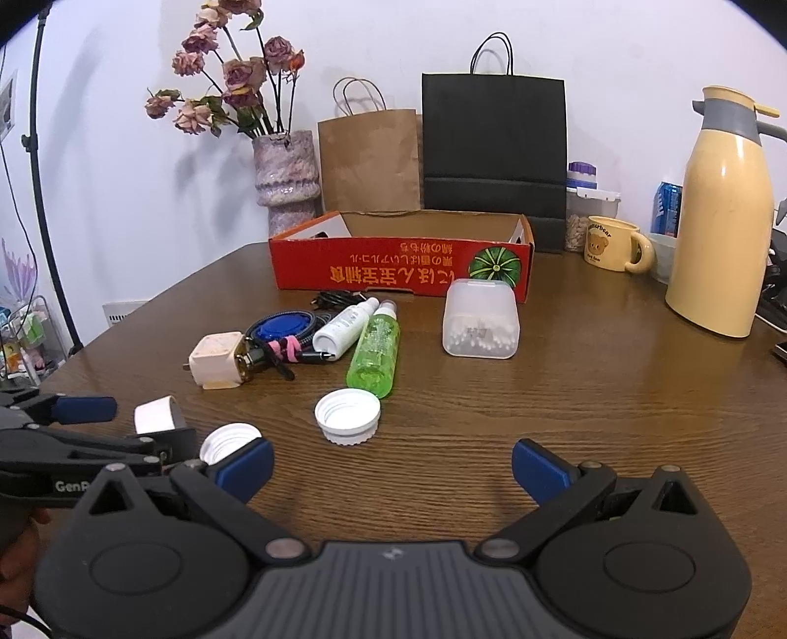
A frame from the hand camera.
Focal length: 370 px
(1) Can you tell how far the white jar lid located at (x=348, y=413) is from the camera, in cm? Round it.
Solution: 22cm, roughly.
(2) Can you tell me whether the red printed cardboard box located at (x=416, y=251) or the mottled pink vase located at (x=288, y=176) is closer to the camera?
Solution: The red printed cardboard box is closer to the camera.
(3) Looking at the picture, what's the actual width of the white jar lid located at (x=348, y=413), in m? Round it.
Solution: That'd be about 0.04m.
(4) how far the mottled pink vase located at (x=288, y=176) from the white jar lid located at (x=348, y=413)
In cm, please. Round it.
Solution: Straight line: 57cm.
